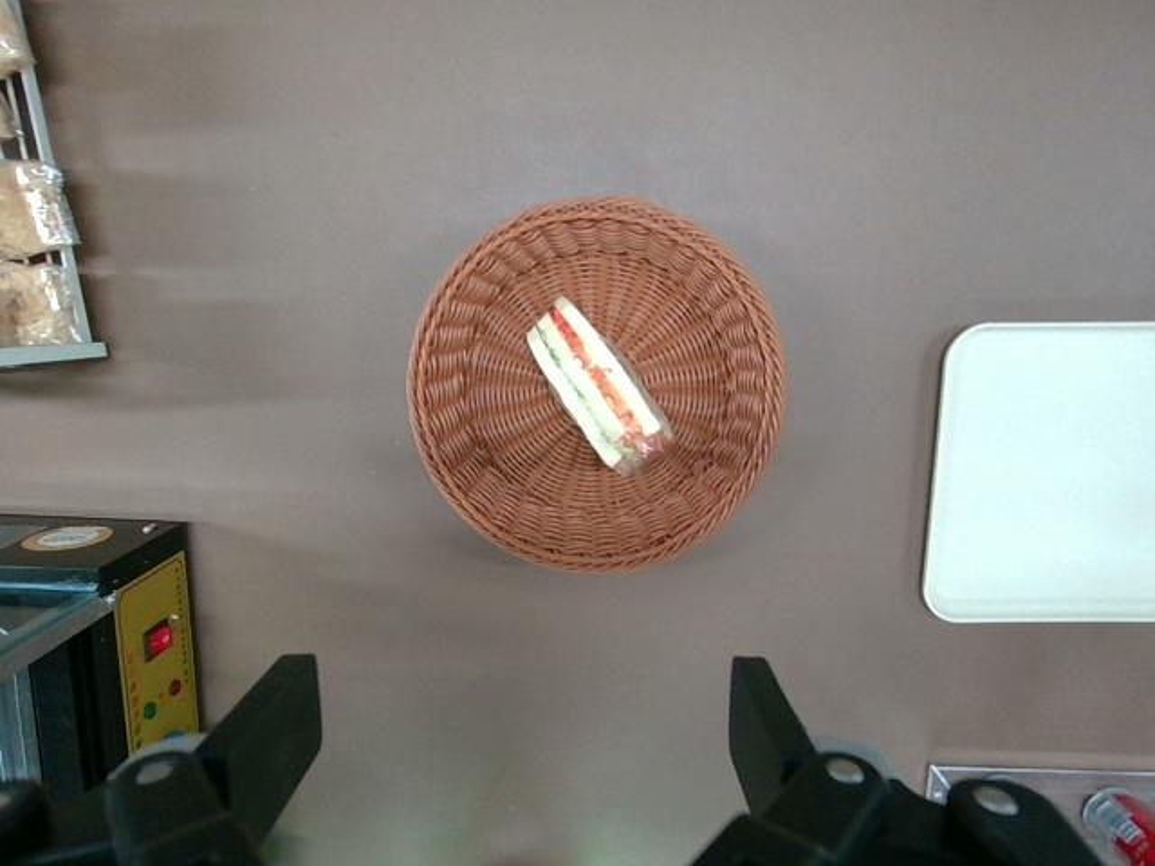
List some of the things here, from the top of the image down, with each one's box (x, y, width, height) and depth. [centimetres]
- brown wicker basket: [408, 198, 377, 374], 57.6 cm
- bagged bread: [0, 262, 81, 84], 55.4 cm
- wrapped sandwich: [527, 298, 146, 176], 51.0 cm
- white tray: [924, 323, 231, 299], 61.2 cm
- black yellow toaster oven: [0, 514, 200, 285], 50.4 cm

